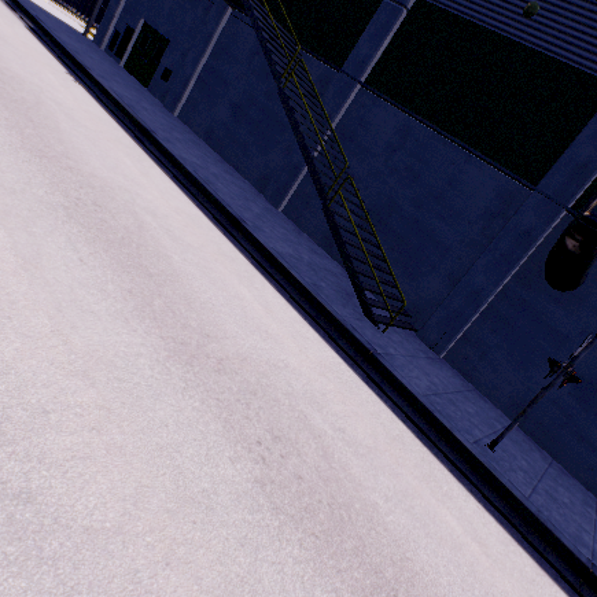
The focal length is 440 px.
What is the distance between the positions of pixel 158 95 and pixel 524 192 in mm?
17405

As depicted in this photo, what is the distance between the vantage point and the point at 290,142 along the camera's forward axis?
16693 millimetres

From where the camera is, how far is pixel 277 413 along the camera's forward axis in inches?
206

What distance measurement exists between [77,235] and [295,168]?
10872mm

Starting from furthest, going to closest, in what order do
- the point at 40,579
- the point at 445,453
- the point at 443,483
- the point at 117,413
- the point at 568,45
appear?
1. the point at 568,45
2. the point at 445,453
3. the point at 443,483
4. the point at 117,413
5. the point at 40,579

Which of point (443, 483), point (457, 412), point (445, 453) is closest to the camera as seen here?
point (443, 483)

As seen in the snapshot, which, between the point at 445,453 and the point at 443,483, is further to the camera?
the point at 445,453

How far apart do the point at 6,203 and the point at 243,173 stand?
12637 millimetres

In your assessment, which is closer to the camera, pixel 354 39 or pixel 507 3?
pixel 507 3

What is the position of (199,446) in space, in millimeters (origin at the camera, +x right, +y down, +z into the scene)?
(-879, 1366, 4013)

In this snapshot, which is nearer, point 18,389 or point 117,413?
point 18,389

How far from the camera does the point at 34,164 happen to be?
296 inches

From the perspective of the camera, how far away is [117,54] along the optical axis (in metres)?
24.5

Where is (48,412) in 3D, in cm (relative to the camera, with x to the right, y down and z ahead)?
(-185, 88, 347)

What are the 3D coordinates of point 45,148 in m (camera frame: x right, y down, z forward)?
(-4.26, -2.51, 8.40)

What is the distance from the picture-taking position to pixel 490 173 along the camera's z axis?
12.0 meters

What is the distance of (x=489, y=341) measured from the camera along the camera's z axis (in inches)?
445

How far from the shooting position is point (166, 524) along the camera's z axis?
3.13 m

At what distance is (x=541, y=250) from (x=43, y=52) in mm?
16549

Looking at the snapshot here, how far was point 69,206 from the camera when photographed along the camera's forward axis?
272 inches

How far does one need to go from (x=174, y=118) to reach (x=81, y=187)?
13.6 m

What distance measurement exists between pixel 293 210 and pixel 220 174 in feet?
8.81

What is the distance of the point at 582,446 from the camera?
958 cm
